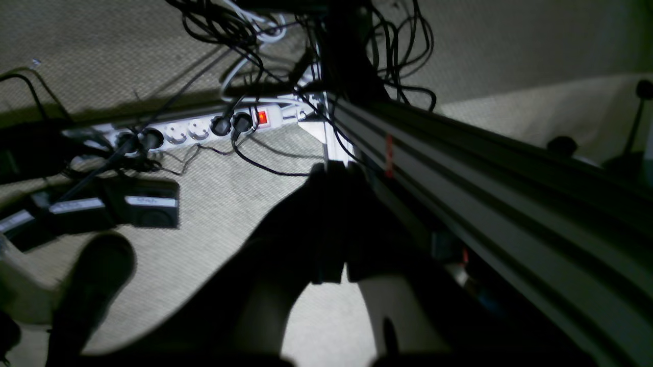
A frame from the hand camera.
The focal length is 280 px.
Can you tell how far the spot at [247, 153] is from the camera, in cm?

80.1 cm

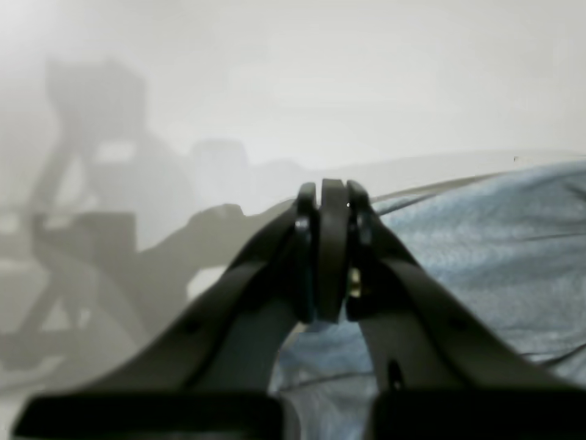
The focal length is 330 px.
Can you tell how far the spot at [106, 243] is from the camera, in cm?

21.0 cm

